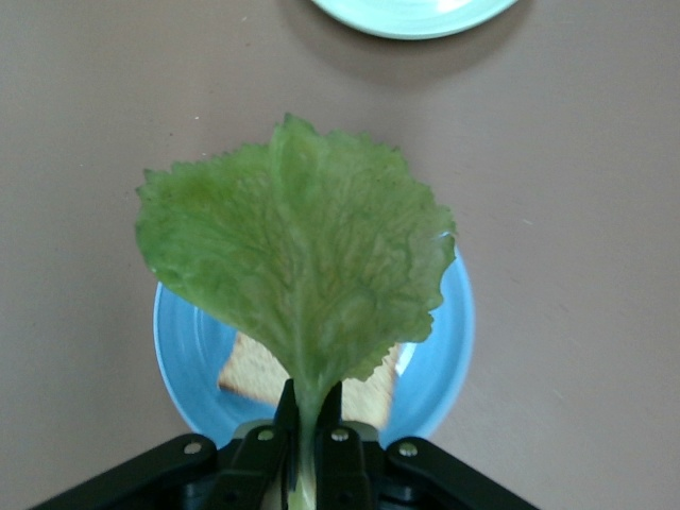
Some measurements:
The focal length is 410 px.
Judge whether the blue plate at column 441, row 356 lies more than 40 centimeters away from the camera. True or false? False.
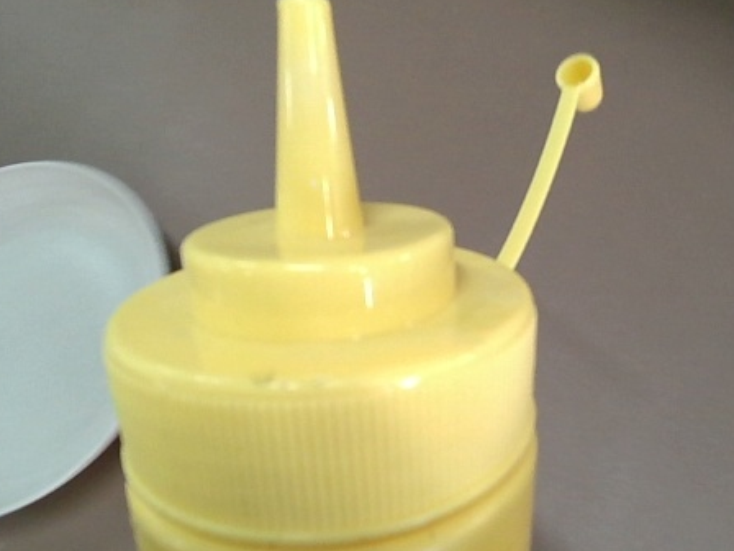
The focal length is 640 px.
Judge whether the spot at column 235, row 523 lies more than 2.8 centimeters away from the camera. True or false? True.
